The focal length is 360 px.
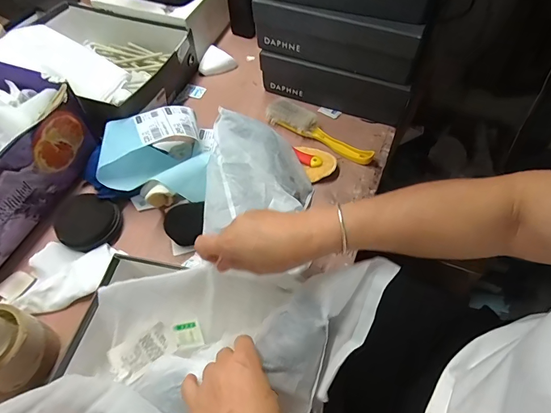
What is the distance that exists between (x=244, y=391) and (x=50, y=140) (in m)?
0.486

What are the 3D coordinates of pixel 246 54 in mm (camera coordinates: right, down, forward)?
(-65, -351, 847)

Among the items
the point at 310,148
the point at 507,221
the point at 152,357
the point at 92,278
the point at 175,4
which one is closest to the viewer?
the point at 507,221

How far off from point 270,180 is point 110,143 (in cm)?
28.0

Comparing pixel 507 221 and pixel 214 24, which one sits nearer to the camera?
pixel 507 221

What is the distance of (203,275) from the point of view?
1.404 ft

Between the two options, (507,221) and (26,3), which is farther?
(26,3)

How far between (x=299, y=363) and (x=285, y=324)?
0.130 ft

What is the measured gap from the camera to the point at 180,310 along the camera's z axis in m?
0.454

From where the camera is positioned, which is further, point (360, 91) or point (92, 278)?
point (360, 91)

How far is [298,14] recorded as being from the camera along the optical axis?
615mm

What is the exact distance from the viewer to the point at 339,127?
0.715 m

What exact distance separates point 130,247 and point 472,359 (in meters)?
0.501

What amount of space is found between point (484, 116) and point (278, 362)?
3.397 ft

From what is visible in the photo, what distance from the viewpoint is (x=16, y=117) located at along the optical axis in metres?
0.563

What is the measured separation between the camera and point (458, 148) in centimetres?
105.0

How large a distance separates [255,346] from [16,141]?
0.432 metres

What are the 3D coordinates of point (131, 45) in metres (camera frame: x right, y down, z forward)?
(-0.313, -0.353, 0.819)

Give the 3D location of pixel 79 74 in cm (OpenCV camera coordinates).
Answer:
(-35.9, -24.4, 69.4)

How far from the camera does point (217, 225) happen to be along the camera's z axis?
0.532 metres

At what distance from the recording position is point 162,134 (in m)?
0.597

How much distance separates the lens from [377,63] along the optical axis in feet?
2.063

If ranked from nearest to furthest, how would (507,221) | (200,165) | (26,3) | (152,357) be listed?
1. (507,221)
2. (152,357)
3. (200,165)
4. (26,3)
